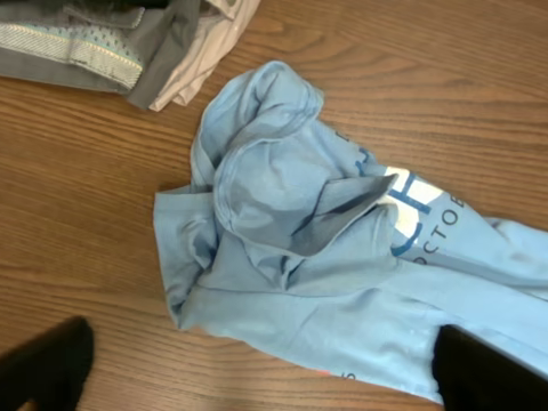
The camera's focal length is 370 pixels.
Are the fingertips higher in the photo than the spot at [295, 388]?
Yes.
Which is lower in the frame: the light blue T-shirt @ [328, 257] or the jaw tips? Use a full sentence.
In the frame, the jaw tips appear lower than the light blue T-shirt @ [328, 257].
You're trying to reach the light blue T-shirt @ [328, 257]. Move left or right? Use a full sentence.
Relative to the end effector, the light blue T-shirt @ [328, 257] falls on the right.
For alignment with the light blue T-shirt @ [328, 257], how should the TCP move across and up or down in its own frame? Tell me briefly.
Shift 6 cm right and 11 cm down.
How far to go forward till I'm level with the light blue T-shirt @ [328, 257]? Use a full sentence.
In the gripper's forward direction, the gap from the tips to the light blue T-shirt @ [328, 257] measures 20 cm.
